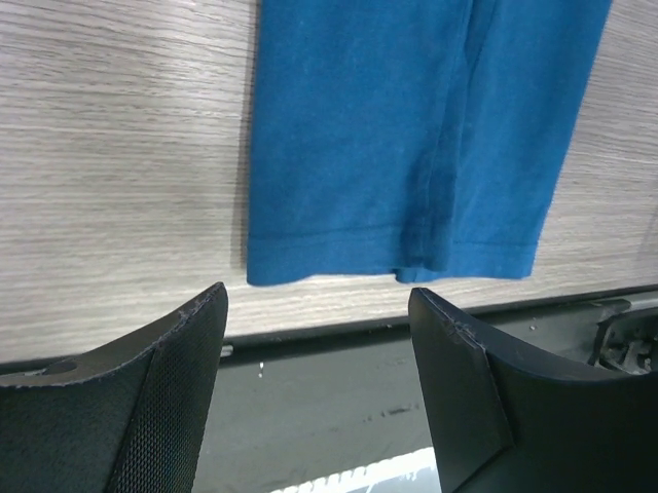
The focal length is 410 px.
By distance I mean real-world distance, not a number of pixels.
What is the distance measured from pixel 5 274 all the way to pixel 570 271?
0.371 meters

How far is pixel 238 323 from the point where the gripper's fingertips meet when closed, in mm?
88

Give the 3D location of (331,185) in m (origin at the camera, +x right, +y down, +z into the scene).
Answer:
(0.001, -0.033, 0.209)

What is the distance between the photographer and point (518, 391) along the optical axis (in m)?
0.069

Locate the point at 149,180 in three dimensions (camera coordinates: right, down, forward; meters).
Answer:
(-0.080, -0.030, 0.179)

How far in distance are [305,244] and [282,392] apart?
0.324 feet

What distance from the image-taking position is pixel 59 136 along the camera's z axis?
0.160 metres

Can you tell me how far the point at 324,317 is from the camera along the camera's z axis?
0.243m

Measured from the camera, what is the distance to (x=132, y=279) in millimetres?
189

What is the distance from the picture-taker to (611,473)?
0.052 m

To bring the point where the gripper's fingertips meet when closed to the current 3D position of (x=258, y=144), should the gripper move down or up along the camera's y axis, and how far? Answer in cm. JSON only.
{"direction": "up", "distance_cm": 6.7}

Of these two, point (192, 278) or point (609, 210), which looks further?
point (609, 210)

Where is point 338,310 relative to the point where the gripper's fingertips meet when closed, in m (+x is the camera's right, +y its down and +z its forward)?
(0.009, 0.019, 0.096)

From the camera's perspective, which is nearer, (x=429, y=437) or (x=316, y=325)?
(x=316, y=325)

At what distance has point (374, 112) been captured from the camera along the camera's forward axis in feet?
0.679

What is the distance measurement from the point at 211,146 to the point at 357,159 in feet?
0.242

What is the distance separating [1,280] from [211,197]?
93mm

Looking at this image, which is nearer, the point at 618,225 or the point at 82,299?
the point at 82,299

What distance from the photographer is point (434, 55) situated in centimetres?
20.9

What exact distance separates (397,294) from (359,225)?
0.062 metres

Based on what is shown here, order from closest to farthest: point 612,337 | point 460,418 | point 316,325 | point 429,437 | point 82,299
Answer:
1. point 460,418
2. point 82,299
3. point 316,325
4. point 429,437
5. point 612,337

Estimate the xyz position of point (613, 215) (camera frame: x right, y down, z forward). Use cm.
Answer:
(23.3, -2.8, 32.8)

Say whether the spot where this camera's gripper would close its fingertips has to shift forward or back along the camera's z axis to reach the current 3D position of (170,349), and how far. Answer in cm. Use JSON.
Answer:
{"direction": "back", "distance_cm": 5.6}

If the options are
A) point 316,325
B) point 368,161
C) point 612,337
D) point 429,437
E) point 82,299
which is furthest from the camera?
point 612,337

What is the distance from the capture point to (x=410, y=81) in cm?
21.0

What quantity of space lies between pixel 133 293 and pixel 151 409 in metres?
0.123

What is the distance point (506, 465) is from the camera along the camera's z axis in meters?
0.074
